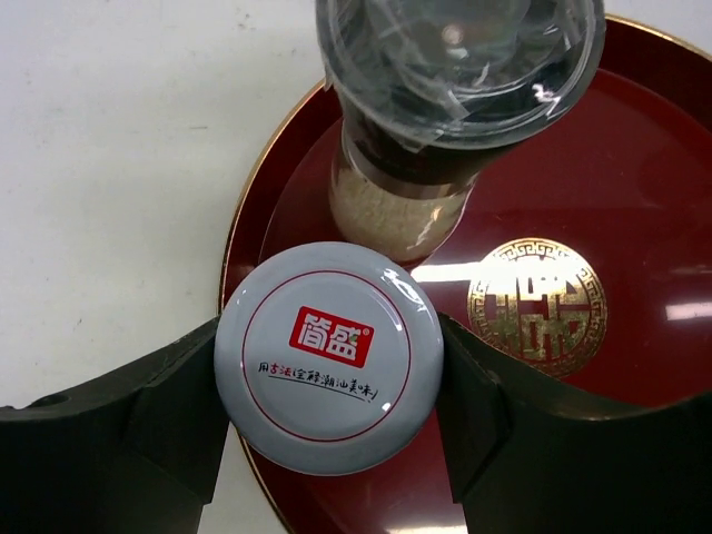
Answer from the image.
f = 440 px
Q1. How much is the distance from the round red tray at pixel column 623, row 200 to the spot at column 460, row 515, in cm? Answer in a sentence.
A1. In the real scene, the round red tray at pixel column 623, row 200 and the spot at column 460, row 515 are separated by 19cm, point to point.

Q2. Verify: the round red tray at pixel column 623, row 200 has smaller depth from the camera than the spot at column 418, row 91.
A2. No.

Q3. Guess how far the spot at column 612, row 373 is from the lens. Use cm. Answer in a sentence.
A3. Judging by eye, the spot at column 612, row 373 is 21cm from the camera.

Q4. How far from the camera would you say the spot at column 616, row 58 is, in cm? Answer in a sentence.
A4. Measured from the camera, the spot at column 616, row 58 is 23cm away.

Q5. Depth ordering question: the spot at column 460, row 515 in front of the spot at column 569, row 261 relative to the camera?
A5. Yes.

